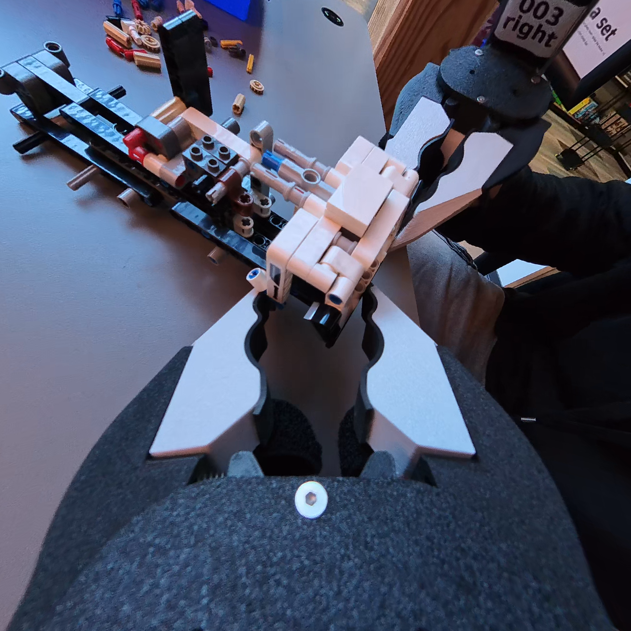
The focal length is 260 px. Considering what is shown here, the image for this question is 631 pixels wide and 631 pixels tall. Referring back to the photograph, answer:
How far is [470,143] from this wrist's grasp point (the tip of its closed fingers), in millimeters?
129

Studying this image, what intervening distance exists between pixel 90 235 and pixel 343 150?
0.741 ft

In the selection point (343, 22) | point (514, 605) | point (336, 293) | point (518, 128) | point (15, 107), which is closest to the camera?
point (514, 605)

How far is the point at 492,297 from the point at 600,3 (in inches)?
14.81

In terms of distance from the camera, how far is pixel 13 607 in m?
0.09

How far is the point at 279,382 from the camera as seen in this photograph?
15.1cm

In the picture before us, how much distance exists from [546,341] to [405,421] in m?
0.43

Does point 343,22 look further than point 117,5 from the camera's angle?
Yes

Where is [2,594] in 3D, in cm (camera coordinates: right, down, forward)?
(-10.3, 9.2, 8.7)

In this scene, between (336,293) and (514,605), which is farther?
(336,293)

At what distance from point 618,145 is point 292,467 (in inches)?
251.43

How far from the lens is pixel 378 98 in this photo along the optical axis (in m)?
0.33

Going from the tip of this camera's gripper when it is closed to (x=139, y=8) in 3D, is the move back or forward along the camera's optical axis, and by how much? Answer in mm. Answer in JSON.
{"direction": "forward", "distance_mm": 56}

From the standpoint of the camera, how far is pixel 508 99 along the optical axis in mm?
164

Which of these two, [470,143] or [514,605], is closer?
[514,605]

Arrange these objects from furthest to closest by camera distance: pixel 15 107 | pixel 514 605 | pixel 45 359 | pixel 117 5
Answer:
pixel 117 5, pixel 15 107, pixel 45 359, pixel 514 605

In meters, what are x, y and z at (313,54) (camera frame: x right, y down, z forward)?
(-0.003, -0.302, 0.307)

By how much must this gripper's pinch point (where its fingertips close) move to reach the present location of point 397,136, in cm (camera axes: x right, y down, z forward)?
(5.0, -9.4, 0.9)

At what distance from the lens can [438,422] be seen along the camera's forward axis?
0.07 metres

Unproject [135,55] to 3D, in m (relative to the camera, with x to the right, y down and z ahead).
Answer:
(-0.127, -0.184, 0.187)

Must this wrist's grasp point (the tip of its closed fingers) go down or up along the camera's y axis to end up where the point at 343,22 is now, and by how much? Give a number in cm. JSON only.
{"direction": "up", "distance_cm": 40.8}

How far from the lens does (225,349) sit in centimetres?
9.1

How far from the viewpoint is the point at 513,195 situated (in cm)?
26.8

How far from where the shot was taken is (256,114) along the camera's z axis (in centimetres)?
22.7

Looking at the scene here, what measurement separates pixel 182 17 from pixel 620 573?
0.47 meters

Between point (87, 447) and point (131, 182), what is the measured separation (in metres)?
0.13

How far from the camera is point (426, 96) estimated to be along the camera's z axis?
0.17 m
